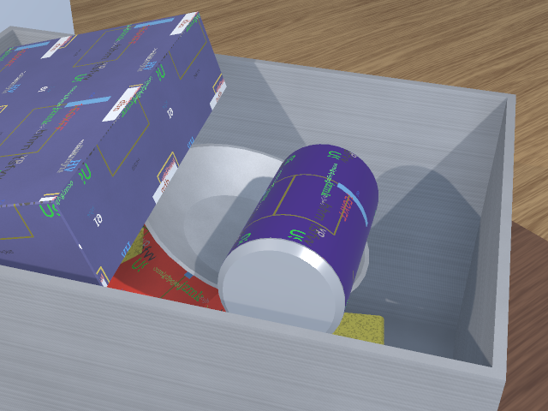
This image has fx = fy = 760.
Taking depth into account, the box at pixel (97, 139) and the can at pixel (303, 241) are 4.7 in apart.
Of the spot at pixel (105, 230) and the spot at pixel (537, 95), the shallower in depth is the spot at pixel (105, 230).
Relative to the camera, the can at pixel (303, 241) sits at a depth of 14.5 in.
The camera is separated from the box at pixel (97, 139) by 15.4 in.
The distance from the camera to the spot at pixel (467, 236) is 22.8 in.
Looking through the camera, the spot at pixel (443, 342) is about 24.6 in away.
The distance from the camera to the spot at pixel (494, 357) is 12.5 in.
